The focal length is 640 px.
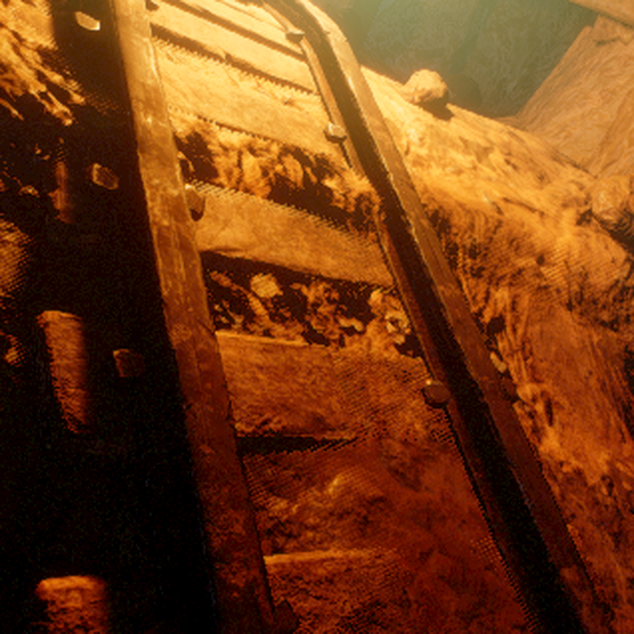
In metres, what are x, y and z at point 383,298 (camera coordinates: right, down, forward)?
(0.16, -0.04, 1.55)

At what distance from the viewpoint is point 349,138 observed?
6.24ft

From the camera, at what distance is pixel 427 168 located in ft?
7.11

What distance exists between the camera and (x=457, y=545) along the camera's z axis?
3.90 feet

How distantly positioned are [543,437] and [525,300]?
21.2 inches

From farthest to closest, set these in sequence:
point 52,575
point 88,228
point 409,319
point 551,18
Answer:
point 551,18 > point 409,319 > point 88,228 > point 52,575

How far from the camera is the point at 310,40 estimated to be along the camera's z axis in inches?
85.4

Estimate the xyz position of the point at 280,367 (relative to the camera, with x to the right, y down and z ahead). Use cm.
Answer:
(-7, 10, 122)

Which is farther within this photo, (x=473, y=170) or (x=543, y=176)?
(x=543, y=176)

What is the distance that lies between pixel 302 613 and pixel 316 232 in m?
0.89

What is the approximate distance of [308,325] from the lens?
4.43ft

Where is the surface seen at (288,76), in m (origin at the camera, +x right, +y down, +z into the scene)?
(-0.09, -0.71, 1.95)

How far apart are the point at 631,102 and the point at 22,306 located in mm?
2818

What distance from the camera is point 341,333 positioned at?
1387mm

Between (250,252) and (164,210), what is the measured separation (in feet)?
0.84

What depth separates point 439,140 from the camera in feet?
7.72

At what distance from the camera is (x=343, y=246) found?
1584mm

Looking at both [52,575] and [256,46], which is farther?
[256,46]

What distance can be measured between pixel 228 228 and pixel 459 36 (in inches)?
179

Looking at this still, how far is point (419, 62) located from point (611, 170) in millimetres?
3030

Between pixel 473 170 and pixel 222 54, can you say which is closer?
pixel 222 54

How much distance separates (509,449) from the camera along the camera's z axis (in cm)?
132

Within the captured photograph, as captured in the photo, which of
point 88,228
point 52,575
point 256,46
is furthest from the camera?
point 256,46
